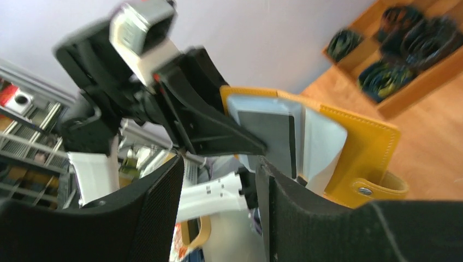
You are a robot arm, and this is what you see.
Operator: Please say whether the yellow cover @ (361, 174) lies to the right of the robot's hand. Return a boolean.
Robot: true
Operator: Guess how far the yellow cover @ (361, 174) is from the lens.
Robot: 19.0 cm
